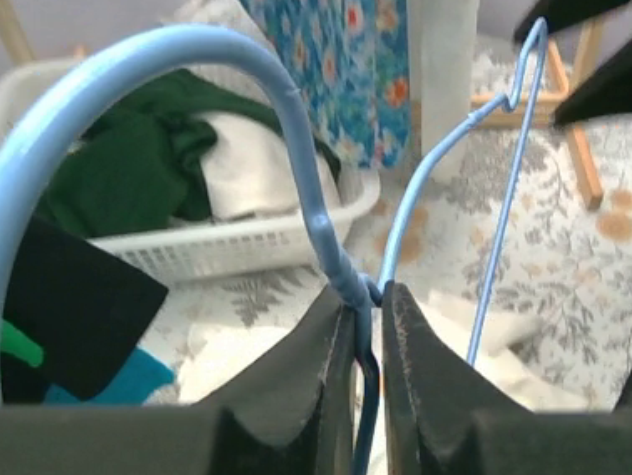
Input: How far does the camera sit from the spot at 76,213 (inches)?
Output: 23.8in
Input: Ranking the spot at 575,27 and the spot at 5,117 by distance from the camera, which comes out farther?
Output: the spot at 5,117
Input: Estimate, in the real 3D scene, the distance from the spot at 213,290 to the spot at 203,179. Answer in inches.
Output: 4.1in
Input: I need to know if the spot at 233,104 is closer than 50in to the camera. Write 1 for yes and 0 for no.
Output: 1
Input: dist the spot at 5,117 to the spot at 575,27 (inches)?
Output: 20.8in
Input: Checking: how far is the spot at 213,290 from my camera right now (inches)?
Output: 24.2in
